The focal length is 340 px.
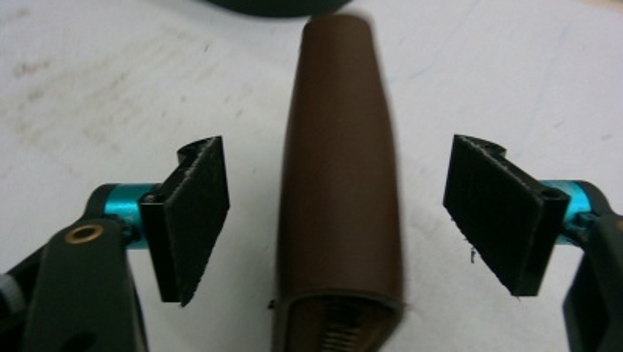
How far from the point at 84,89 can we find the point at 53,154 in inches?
2.07

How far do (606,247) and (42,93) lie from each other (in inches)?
10.67

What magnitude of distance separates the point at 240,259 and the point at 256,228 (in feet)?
0.052

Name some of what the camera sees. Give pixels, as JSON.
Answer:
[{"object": "brown case", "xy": [341, 183]}]

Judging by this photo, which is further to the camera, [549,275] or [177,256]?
[549,275]

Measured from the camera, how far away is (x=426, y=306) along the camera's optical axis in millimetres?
138

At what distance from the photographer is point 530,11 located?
0.275m

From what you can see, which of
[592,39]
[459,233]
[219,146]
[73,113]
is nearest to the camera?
[219,146]

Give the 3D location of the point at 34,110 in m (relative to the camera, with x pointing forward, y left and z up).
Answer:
(0.196, 0.163, 0.038)

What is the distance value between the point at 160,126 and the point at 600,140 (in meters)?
0.253

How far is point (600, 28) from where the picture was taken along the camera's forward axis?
26.2cm

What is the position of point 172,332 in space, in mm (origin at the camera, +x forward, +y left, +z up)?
(129, 54, -61)

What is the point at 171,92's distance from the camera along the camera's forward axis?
0.208 m

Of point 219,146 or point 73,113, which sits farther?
point 73,113

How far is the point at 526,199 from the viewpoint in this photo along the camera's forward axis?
3.07 inches

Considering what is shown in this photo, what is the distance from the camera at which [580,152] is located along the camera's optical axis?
188mm

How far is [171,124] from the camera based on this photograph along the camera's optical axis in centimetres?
19.2

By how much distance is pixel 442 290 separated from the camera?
0.464 feet
